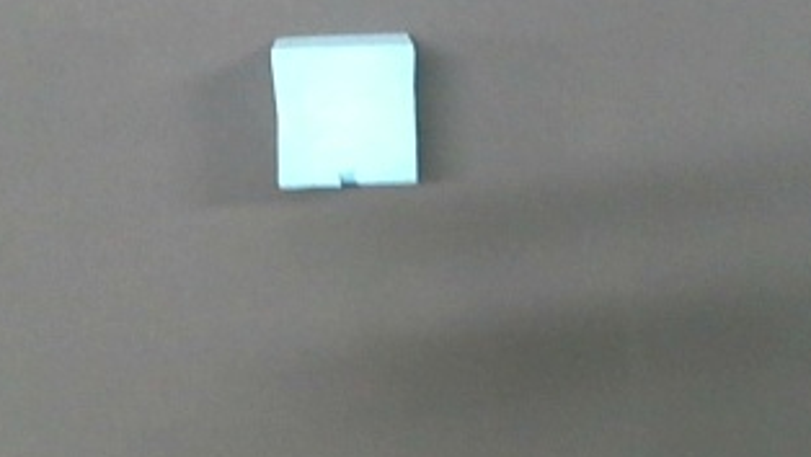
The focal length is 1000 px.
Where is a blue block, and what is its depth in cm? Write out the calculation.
Position in the image: (344, 89)
Endpoints: (342, 37), (349, 184)
Size in the image = √((349 − 342)² + (184 − 37)²) = 147 px
Real size ≈ 6.4 cm
Distance = focal length × real size ÷ size in the image = 1000 × 6.4 ÷ 147 = 43.5 cm
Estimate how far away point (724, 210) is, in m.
0.502
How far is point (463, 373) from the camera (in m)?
0.523
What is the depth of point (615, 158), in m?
0.495
